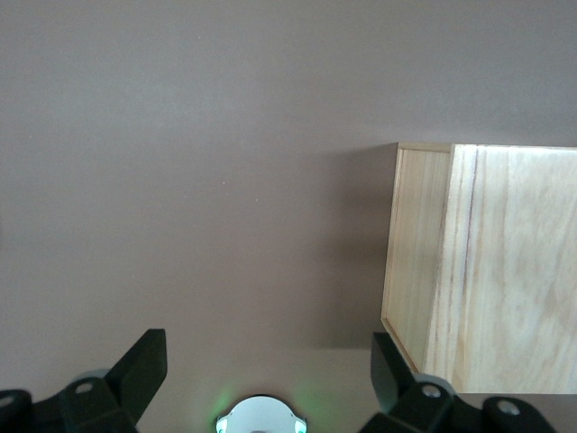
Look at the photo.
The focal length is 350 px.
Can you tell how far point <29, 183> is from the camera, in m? 0.626 m or so.
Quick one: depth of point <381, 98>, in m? It's about 0.608 m away.
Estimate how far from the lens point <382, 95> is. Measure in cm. Roughly 60.7 cm.
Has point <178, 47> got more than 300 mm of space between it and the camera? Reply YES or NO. YES.
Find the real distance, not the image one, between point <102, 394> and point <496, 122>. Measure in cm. Straight line: 70.7 cm.
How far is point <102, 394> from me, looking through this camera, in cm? It's about 10.3 cm away.
